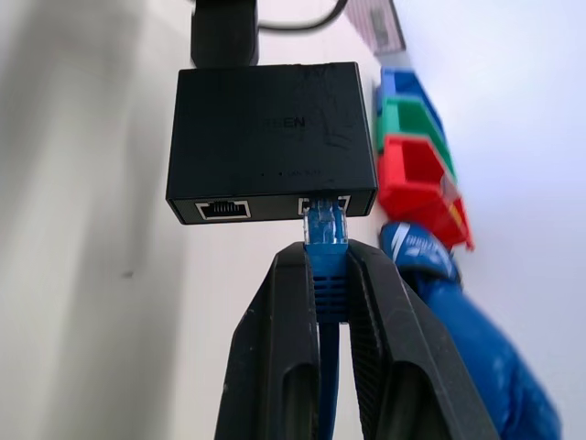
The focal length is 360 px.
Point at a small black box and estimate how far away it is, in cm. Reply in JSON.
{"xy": [269, 137], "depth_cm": 10.9}
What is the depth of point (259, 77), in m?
0.120
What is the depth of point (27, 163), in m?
0.162
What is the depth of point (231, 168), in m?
0.104
